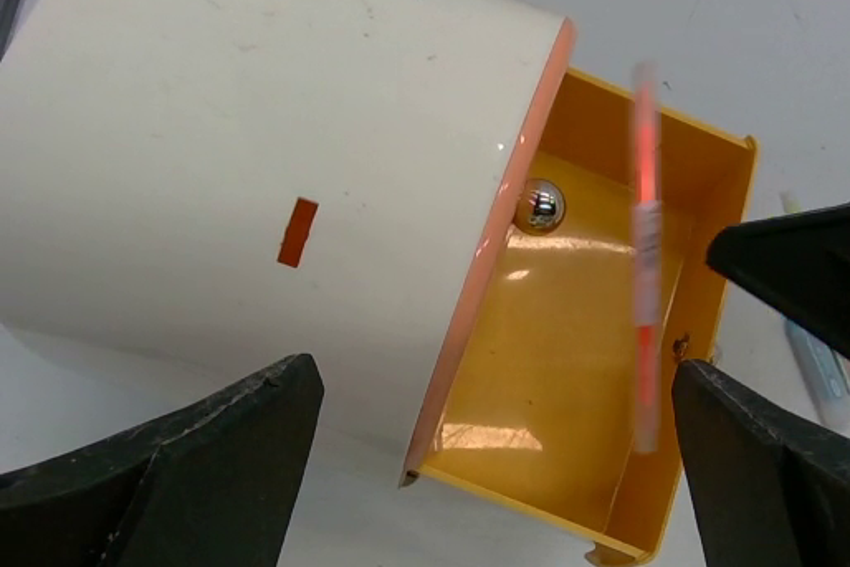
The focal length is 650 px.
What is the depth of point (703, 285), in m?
0.35
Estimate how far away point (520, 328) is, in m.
0.36
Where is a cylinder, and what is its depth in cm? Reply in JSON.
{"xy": [250, 144], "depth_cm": 20.8}
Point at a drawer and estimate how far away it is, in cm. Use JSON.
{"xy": [530, 481], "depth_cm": 33.5}
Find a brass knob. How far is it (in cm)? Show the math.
Pixel: (541, 204)
Opposite edges: (532, 233), (551, 184)
Size in pixels = sqrt((551 - 532)^2 + (233 - 184)^2) = 53 px
Actual size ≈ 2.1 cm
Depth = focal length * actual size / size in pixels = 650 * 2.1 / 53 = 25.8 cm
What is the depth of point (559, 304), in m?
0.37
